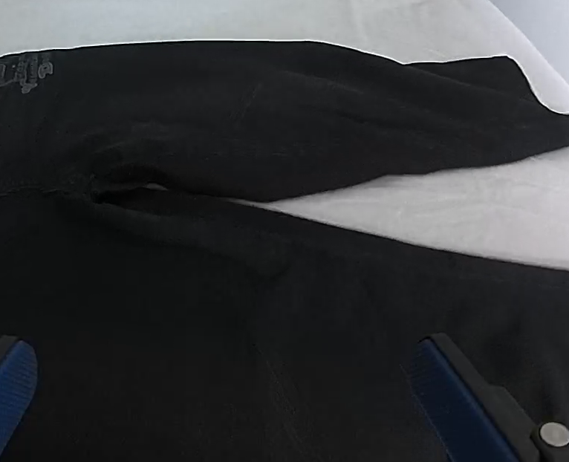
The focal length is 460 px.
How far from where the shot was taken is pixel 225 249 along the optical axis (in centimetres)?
26.7

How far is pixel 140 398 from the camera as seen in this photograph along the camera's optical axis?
0.203m

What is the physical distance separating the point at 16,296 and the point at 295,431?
0.170 meters

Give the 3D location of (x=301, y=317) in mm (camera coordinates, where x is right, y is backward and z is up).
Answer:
(10, -247, -48)

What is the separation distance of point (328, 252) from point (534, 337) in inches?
5.70

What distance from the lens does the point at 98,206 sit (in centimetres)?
27.5

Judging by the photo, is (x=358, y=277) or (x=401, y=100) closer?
(x=358, y=277)

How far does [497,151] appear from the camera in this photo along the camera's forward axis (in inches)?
14.90

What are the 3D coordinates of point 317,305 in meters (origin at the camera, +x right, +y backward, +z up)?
(0.019, -0.253, -0.042)

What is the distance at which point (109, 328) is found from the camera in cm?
22.5

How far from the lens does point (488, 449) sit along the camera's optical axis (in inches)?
3.15

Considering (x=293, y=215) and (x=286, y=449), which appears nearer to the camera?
(x=286, y=449)

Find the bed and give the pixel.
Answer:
[148,2]

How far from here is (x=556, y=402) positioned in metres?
0.218

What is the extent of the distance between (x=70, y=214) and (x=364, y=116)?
0.239 m

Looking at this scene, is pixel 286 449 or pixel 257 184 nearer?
pixel 286 449

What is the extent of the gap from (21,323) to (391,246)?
0.227m

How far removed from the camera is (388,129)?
0.353 metres
